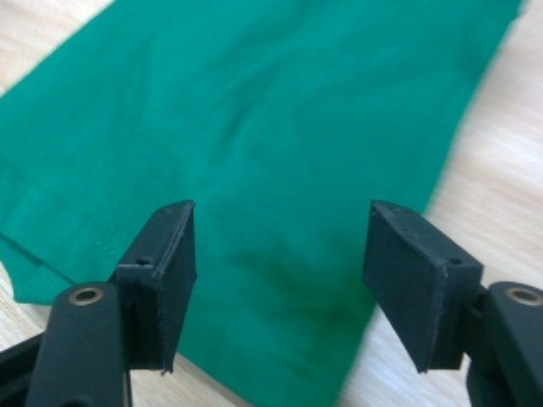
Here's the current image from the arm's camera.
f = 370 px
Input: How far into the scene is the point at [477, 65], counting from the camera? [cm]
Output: 18.6 cm
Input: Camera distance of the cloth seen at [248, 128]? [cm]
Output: 16.8 cm
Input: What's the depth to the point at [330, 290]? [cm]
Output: 13.4 cm
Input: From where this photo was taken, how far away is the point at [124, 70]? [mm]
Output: 185 mm
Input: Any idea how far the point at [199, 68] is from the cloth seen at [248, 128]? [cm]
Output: 4.7 cm
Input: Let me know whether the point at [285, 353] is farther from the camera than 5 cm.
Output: Yes
